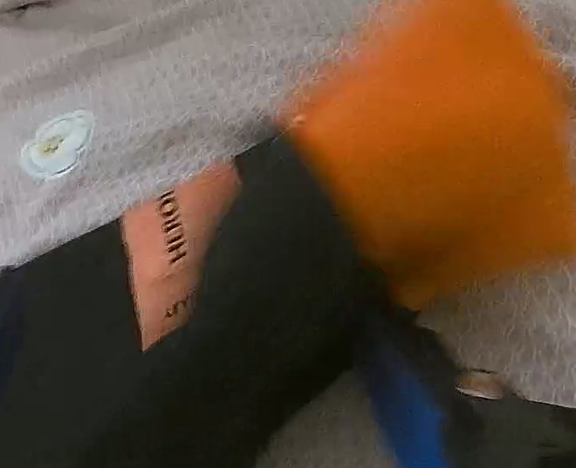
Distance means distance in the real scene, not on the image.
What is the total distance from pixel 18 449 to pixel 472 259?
131mm

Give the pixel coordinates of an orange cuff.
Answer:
[446,165]

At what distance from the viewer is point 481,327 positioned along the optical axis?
0.368 feet

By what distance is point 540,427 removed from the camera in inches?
2.97

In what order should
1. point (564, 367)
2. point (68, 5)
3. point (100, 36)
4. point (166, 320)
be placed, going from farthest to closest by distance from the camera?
point (68, 5) → point (100, 36) → point (166, 320) → point (564, 367)

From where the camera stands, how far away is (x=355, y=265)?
10.3cm

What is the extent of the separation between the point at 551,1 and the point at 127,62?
0.505 ft

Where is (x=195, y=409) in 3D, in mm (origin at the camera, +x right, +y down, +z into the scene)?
(-18, 38, 107)

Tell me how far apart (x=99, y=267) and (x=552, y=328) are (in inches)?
5.01

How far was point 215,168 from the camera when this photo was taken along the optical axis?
0.153 m

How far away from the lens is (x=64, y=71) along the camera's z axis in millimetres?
201

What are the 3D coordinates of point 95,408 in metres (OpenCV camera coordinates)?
(-0.050, 0.049, 0.131)

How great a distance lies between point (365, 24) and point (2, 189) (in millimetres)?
151

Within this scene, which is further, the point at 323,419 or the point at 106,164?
the point at 106,164

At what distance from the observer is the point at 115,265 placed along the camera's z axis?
0.503 feet

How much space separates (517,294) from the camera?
0.112 m

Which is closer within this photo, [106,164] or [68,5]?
[106,164]

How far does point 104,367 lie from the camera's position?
0.453 feet
